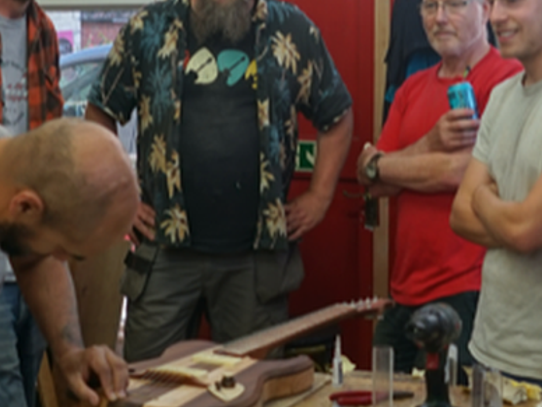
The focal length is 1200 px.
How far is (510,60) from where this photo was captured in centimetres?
343

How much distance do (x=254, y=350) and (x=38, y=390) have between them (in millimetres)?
1780

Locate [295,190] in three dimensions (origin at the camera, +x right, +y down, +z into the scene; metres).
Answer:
(0.09, -0.05, 4.49)

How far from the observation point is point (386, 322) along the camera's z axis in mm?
3356

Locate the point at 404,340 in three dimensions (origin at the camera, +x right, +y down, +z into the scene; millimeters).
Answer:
(372, 382, 3350)

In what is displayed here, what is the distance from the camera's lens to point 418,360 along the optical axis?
3324 mm

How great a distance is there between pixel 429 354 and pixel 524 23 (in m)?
0.87

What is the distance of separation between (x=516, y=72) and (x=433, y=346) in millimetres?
1520

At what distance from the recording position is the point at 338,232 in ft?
14.9

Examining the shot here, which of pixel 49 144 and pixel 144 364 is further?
pixel 144 364

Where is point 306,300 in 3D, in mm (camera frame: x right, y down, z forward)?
(135, 367, 4563)

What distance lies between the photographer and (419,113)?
350 centimetres

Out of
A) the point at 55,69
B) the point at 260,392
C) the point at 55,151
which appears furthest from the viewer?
the point at 55,69

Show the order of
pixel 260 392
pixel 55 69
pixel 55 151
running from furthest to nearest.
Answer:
1. pixel 55 69
2. pixel 260 392
3. pixel 55 151

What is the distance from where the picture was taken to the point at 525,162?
101 inches

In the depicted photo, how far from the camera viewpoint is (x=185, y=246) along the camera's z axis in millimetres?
3518

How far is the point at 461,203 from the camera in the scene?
2.70 metres

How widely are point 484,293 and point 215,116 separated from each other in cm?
118

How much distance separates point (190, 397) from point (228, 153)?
4.80 feet

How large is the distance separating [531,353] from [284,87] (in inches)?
52.7

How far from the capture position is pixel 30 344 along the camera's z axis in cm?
325

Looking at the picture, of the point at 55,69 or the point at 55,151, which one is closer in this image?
the point at 55,151
